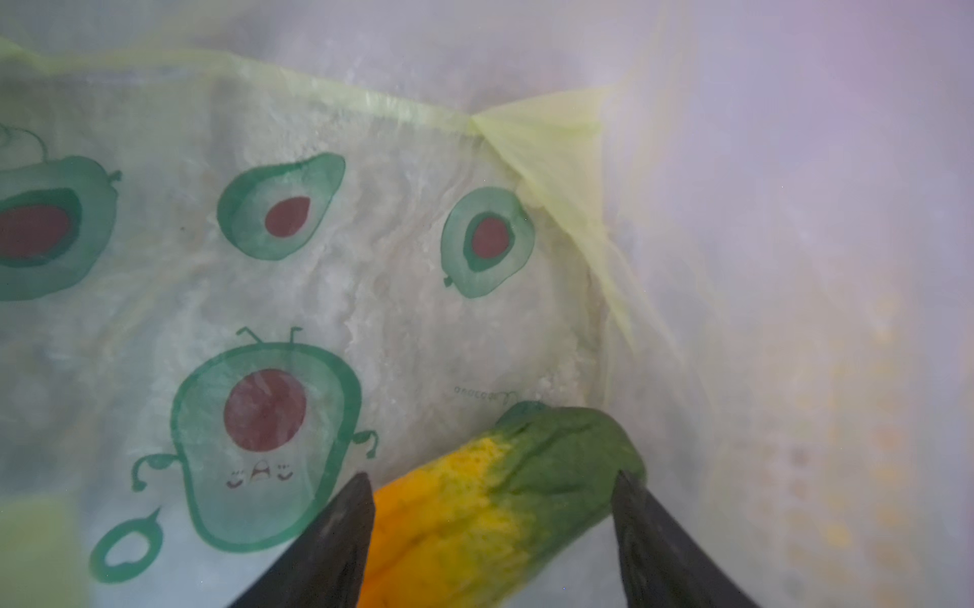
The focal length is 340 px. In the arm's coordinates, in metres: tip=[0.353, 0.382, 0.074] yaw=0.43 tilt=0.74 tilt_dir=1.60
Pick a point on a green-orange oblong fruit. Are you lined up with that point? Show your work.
Green-orange oblong fruit: pixel (475, 520)
Going straight down, the gripper lands at: (457, 463)
Gap right in the picture ≈ 0.004 m
Gap up in the picture ≈ -0.014 m
Picture right, in the arm's axes = (cos(yaw), sin(yaw)) = (cos(0.43), sin(0.43)) = (0.909, 0.417)
Picture up, in the arm's axes = (-sin(yaw), cos(yaw)) = (-0.417, 0.909)
Move = gap right × picture right + gap up × picture up = 0.004 × (0.909, 0.417) + (-0.014) × (-0.417, 0.909) = (0.009, -0.011) m
New position = tip + move = (0.353, 0.382) + (0.009, -0.011) = (0.362, 0.371) m
Length of the move = √(0.009² + (-0.011)²) = 0.014 m
Lined up (within 0.02 m)? 0.014 < 0.02, so yes
